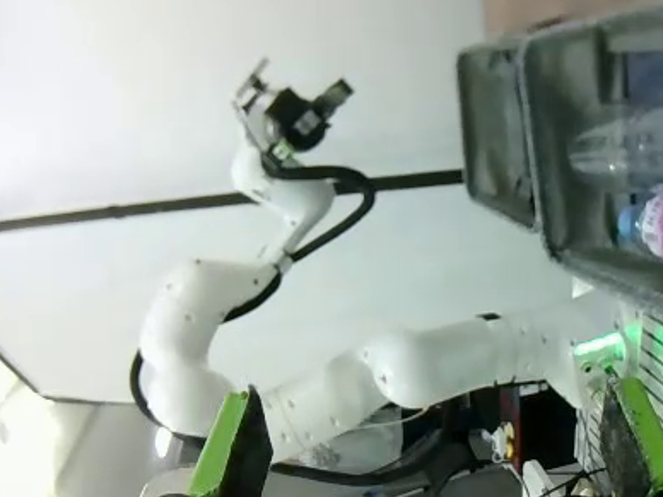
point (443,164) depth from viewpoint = 1353 mm
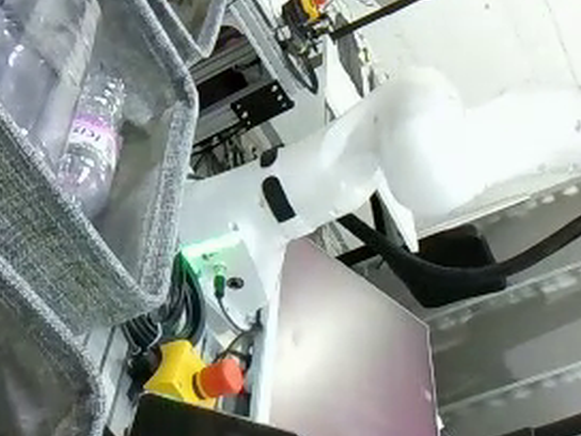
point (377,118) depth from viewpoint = 892 mm
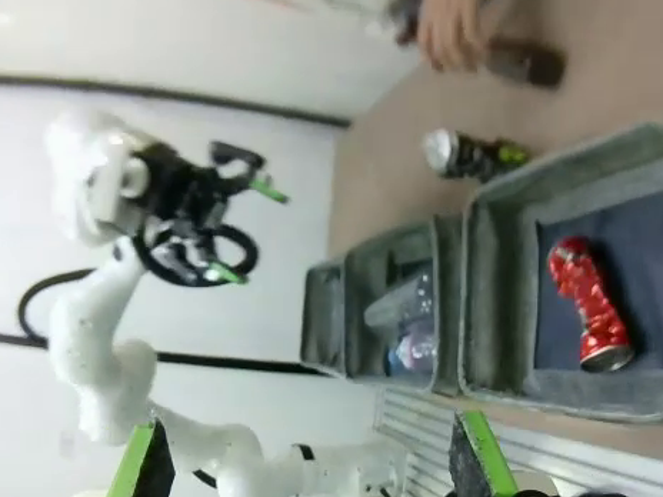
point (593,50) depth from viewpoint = 498 mm
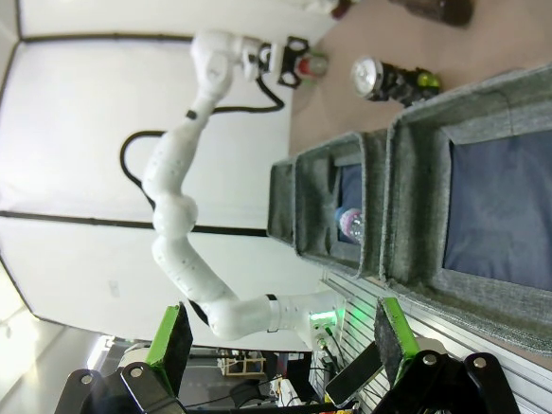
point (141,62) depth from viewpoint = 1489 mm
